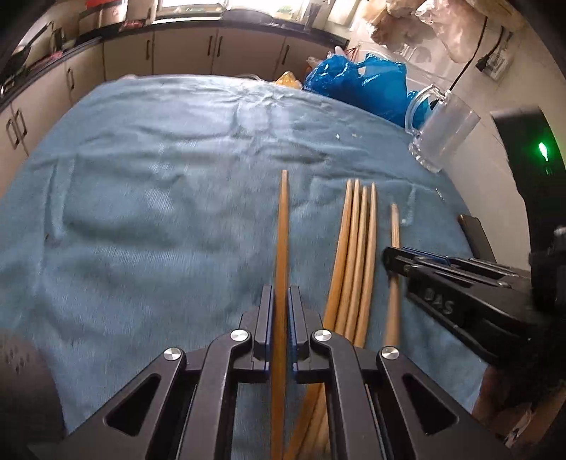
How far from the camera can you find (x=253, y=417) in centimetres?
8.8

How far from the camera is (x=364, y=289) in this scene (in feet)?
0.480

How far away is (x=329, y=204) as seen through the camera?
0.185 m

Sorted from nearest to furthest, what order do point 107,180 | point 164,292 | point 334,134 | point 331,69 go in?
point 164,292 → point 107,180 → point 334,134 → point 331,69

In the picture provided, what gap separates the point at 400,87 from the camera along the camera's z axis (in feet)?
1.352

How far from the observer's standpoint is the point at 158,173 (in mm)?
153

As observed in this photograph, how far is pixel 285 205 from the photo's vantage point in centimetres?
17.0

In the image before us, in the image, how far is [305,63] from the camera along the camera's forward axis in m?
0.938

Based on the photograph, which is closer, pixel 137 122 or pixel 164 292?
pixel 164 292

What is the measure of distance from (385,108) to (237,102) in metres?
0.434

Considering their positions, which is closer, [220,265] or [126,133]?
[220,265]

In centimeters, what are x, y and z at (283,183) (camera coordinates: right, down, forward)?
(0.2, -4.6, 18.3)

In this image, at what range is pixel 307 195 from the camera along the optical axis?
183mm

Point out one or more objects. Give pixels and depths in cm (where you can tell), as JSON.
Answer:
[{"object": "blue cloth", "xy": [142, 212], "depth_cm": 13.2}, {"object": "clear glass mug", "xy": [442, 134]}, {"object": "single chopstick", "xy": [282, 230], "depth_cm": 15.6}]

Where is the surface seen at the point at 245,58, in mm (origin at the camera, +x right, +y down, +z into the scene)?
(-197, -981, 885)

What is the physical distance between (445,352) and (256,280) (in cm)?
18.7

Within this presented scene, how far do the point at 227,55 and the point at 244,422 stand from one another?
136.4cm

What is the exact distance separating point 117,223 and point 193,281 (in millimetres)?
73
